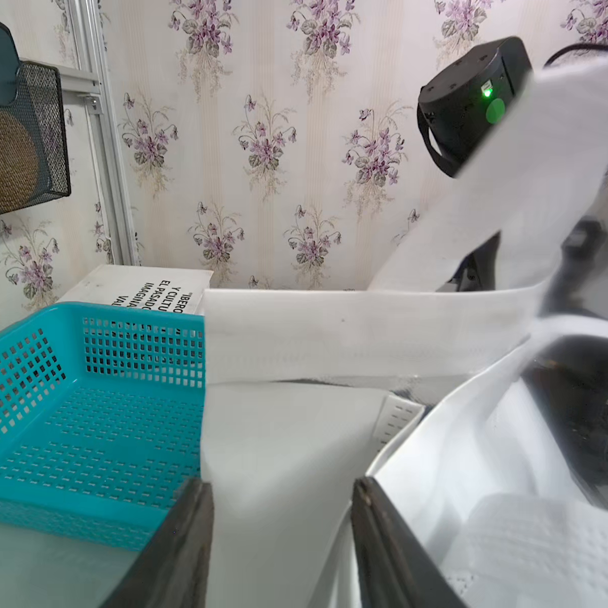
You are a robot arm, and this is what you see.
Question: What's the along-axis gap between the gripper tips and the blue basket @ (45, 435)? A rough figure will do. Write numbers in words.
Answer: Nine inches.

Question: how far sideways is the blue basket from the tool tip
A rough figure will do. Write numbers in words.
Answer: Eleven inches left.

